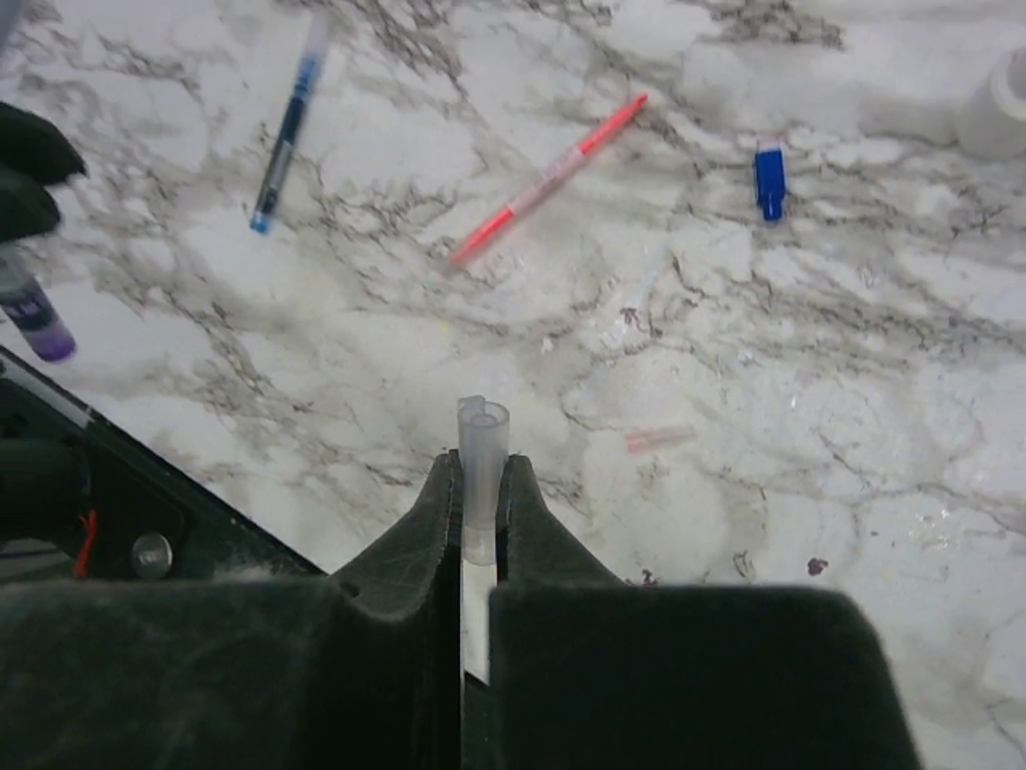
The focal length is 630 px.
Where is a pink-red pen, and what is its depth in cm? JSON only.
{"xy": [574, 156], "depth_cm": 33.6}
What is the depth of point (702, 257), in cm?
32.2
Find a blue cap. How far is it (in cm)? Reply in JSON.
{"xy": [771, 188], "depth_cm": 30.6}
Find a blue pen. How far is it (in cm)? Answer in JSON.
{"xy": [315, 48], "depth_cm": 39.5}
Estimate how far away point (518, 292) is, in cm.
34.7
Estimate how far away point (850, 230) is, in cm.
30.5
